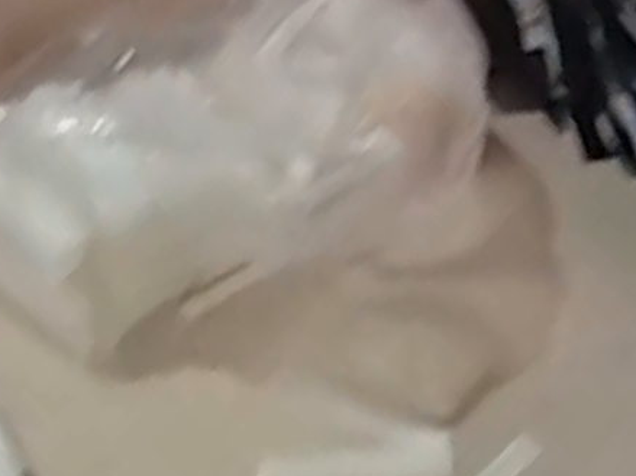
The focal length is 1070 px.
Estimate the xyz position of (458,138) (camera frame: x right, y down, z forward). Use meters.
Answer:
(0.069, -0.049, 0.532)

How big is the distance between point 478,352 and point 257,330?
11.6cm

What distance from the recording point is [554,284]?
1.948 ft

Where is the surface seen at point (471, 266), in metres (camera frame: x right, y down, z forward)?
(0.084, 0.016, 0.591)

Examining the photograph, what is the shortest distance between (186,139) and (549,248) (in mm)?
226

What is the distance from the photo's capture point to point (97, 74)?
1.743 feet

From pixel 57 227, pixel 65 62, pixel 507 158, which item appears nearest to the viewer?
pixel 57 227

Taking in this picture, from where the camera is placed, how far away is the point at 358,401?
535 millimetres

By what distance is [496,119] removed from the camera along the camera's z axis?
0.690 metres

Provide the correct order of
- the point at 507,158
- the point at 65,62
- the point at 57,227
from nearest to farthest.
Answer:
the point at 57,227 → the point at 65,62 → the point at 507,158

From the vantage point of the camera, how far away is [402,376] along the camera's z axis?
54.7 cm

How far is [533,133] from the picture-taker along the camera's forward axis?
0.682 metres

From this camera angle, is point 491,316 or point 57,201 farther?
point 491,316

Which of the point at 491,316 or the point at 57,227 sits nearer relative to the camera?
the point at 57,227

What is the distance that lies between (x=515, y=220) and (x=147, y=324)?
225 mm

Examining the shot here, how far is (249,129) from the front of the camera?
21.21 inches

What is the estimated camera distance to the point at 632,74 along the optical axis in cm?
65.1

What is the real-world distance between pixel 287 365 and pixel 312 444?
0.048 meters

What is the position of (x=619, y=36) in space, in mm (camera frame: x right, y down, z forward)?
(178, -119, 654)

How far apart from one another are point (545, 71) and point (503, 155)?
6.4cm

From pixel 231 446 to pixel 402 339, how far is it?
0.111 meters

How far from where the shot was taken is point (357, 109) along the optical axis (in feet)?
1.789

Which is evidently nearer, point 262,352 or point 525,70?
point 262,352
